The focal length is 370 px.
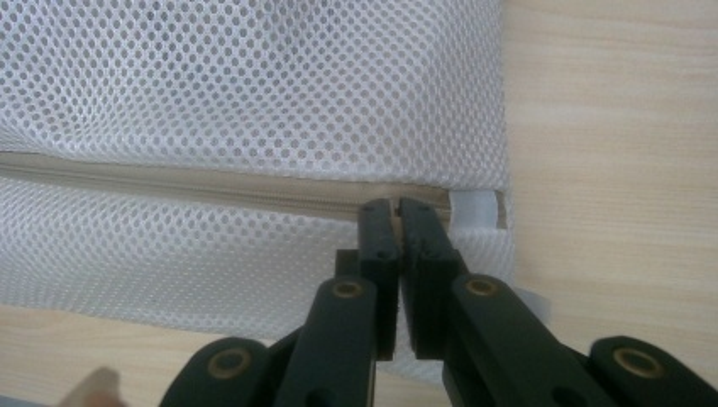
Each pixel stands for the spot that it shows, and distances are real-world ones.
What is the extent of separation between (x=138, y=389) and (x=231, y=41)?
239 millimetres

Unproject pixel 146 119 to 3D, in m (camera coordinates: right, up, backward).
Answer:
(-0.072, 0.028, -0.125)

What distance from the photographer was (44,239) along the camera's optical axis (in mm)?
134

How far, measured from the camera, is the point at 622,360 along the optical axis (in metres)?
0.055

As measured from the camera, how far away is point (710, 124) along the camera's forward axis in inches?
6.34

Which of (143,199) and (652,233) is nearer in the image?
(143,199)

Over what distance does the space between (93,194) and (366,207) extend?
0.108m

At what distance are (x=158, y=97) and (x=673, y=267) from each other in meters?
0.226

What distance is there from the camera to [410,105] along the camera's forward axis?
0.110 m

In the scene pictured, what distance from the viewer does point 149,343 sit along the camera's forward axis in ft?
0.773

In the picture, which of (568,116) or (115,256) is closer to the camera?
(115,256)

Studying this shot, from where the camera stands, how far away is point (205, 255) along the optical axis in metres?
0.122

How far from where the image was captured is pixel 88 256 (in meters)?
0.132

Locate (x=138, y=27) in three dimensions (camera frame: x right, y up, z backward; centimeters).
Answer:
(-7.1, 5.7, -11.8)

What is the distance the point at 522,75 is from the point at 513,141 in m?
0.031

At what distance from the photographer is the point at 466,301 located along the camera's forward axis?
6.6 centimetres

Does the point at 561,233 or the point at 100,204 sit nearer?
the point at 100,204

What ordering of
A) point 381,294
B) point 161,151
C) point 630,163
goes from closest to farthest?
point 381,294 → point 161,151 → point 630,163

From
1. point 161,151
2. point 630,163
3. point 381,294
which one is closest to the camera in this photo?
point 381,294

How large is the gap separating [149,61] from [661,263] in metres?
0.227

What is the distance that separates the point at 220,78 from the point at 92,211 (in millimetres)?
67

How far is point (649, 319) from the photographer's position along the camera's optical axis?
16.9 centimetres

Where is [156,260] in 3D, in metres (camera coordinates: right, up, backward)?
(-0.070, -0.020, -0.127)
